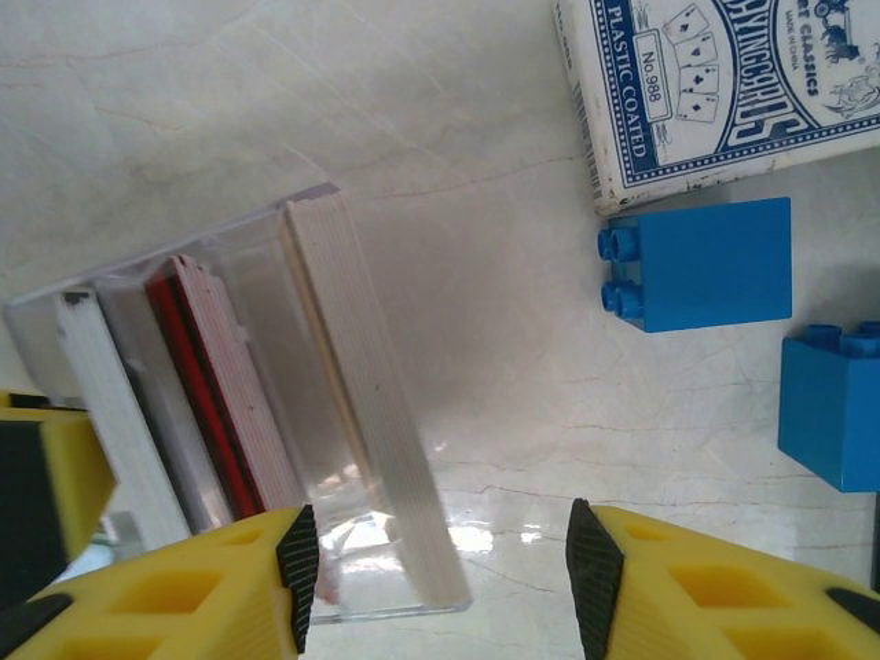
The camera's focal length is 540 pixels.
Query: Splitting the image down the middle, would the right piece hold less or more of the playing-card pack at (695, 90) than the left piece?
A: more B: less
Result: A
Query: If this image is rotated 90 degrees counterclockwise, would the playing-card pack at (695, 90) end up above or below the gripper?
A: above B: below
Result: A
